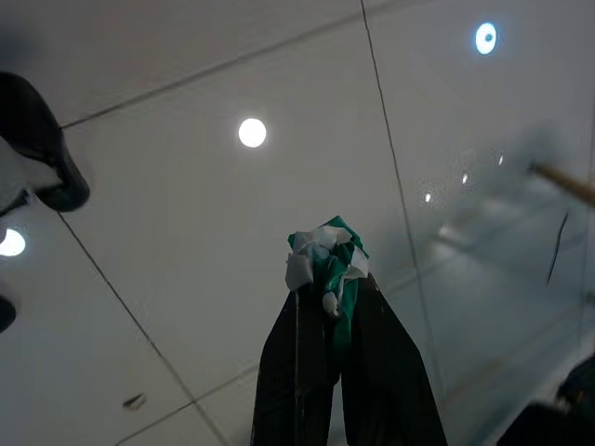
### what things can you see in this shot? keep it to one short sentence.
a crumpled green and white piece of litter held in dark gripper jaws, shiny floor tiles, a black shoe, and a small brown scrap on the floor.

### Estimate depth: the crumpled green-and-white wrapper located at (324, 266).
Its depth is about 0.088 meters.

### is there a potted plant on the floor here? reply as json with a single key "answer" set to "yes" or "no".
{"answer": "no"}

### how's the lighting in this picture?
dim, with bright reflections on the floor

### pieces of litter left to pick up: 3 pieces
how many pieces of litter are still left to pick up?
3 pieces

